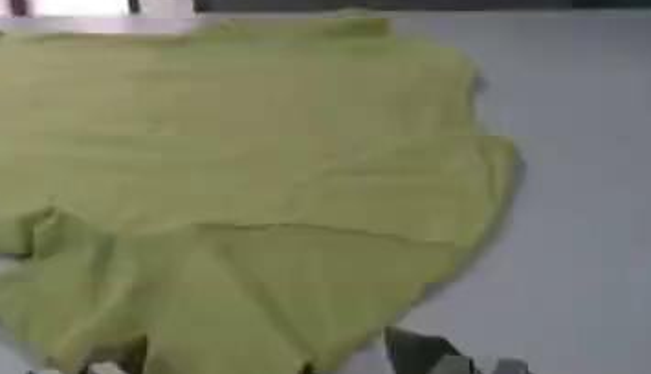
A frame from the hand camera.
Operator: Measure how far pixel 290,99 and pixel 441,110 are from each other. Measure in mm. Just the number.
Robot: 109
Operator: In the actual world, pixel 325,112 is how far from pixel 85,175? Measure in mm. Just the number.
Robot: 171
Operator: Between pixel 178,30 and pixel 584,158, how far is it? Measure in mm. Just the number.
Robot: 438
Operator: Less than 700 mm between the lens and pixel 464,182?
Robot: yes
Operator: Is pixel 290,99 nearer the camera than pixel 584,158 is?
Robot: no
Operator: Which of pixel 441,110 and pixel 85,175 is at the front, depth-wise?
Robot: pixel 85,175
